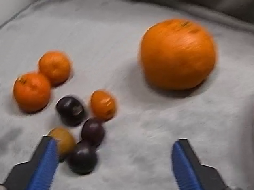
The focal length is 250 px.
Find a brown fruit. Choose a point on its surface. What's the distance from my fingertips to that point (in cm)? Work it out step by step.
Where the fingertips would meet: pixel (114, 148), depth ~ 12.9 cm
Brown fruit: pixel (64, 140), depth ~ 19.3 cm
Ahead = object depth - fingertip depth = 19.3 - 12.9 = 6.4 cm
Right of the fingertips ~ -3.9 cm
Down from the fingertips ~ 1.2 cm
Distance = sqrt(ahead**2 + right**2 + down**2) = sqrt(6.4**2 + (-3.9)**2 + 1.2**2) = 7.6 cm
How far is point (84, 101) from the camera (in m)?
0.245
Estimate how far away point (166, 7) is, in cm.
34.9
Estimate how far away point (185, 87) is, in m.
0.220
